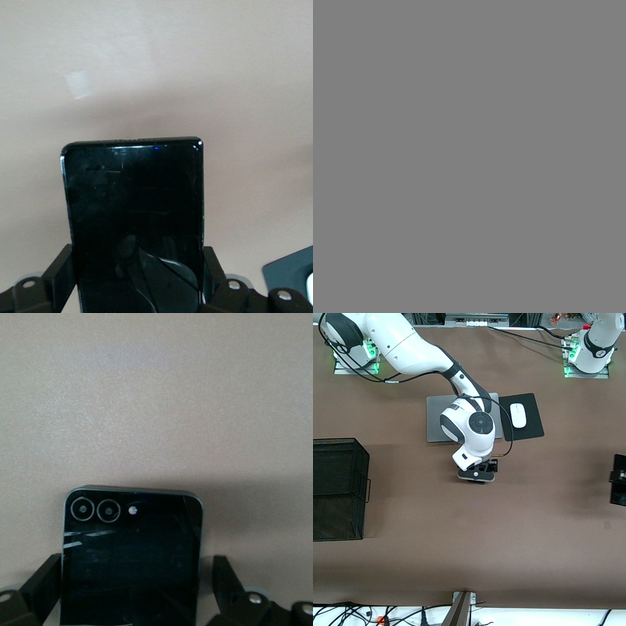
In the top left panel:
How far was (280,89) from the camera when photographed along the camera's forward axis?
338mm

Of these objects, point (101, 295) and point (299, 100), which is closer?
point (101, 295)

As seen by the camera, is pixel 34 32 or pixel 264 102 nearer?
pixel 34 32

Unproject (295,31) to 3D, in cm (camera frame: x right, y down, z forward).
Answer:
(17.3, -15.6, 31.6)

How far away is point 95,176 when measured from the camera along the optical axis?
0.429 ft

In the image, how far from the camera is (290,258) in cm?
43.5

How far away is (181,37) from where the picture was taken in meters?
0.302

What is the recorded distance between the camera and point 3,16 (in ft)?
0.893

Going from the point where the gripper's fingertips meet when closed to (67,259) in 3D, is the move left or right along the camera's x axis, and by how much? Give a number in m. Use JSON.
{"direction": "left", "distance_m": 0.037}

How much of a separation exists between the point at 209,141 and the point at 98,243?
24.5 cm

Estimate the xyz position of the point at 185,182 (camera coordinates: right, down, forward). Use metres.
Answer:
(0.015, 0.014, 0.130)

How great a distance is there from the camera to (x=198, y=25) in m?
0.300

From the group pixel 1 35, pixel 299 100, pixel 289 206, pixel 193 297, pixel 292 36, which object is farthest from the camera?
pixel 289 206

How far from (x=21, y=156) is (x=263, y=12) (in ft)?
1.146

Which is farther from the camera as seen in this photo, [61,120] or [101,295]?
[61,120]

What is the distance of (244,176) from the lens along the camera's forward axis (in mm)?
373

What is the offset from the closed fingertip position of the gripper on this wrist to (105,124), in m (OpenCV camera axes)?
(-0.054, -0.105, 0.160)

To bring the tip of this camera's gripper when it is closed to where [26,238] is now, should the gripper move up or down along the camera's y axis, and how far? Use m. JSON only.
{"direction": "down", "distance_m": 0.054}

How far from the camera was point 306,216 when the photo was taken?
1.350 ft

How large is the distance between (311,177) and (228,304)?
1.192 ft

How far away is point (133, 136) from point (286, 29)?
0.766 ft

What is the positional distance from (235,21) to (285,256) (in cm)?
38.1

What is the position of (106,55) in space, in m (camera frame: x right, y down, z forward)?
(-0.059, -0.119, 0.298)

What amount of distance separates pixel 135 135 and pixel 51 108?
4.33 inches

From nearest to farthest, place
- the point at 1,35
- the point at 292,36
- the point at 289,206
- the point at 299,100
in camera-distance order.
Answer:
the point at 1,35 < the point at 292,36 < the point at 299,100 < the point at 289,206

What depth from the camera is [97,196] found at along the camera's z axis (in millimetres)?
133

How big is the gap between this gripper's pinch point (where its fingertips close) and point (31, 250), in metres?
0.278
